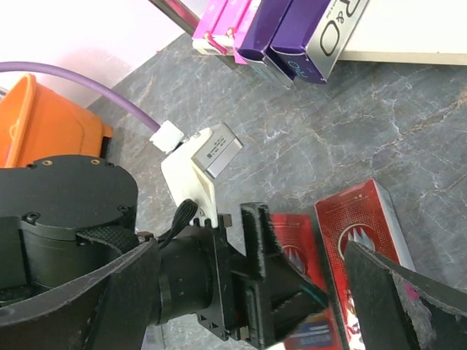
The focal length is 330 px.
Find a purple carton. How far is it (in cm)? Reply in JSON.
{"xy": [314, 31], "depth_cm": 25.6}
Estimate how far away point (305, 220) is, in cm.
33.1
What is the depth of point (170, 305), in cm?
21.4
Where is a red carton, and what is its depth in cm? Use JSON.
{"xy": [357, 215], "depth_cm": 26.6}
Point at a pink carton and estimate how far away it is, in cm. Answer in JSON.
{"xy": [203, 42], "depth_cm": 38.9}
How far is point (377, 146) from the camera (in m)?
0.32
